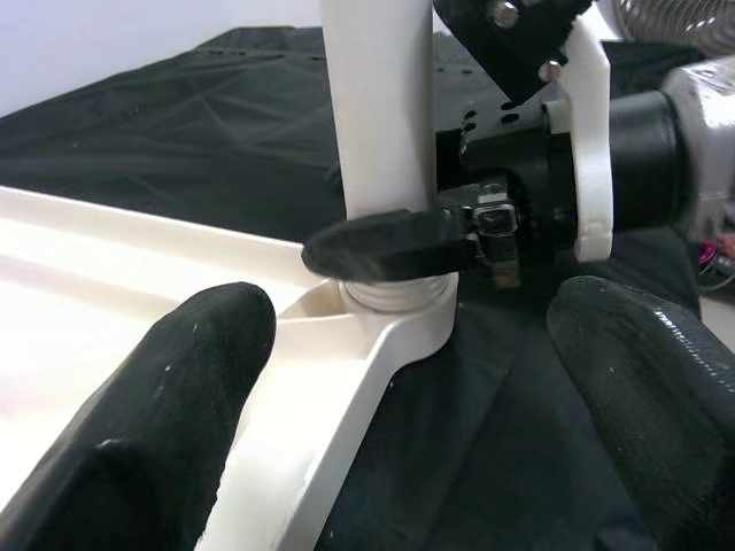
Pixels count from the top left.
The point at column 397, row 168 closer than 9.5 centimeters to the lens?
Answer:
No.
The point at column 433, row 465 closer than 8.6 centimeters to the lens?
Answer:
No.
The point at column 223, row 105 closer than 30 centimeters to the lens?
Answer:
No.
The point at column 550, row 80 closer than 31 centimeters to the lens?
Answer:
Yes.
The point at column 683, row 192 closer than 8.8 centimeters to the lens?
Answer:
No.
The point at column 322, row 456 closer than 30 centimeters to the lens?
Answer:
Yes.
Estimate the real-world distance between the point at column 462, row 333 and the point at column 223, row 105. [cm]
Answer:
34.2
